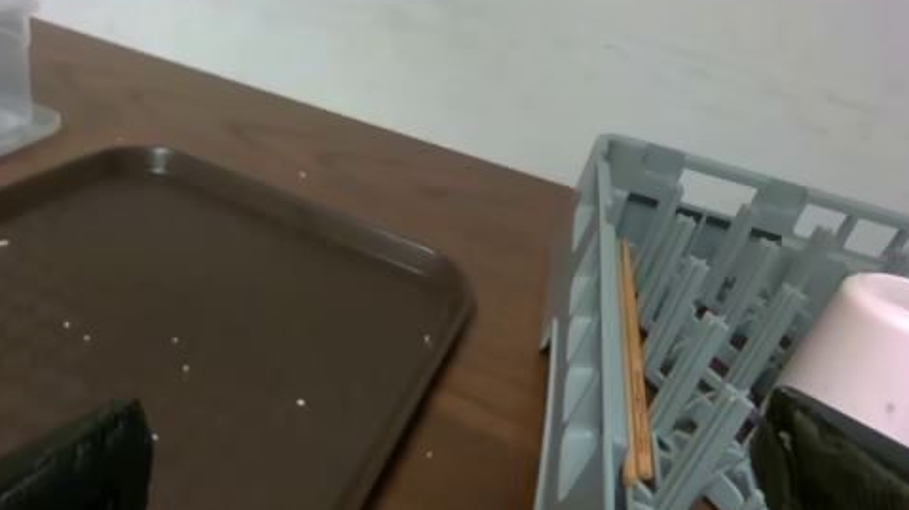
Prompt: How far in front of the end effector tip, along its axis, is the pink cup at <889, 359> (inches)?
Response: About 5.4 in.

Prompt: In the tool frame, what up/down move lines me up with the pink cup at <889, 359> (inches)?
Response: It's 3.5 in down.

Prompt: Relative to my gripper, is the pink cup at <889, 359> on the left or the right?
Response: Confirmed: right.

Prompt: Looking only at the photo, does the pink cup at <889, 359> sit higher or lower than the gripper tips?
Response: The pink cup at <889, 359> is higher in the photo.

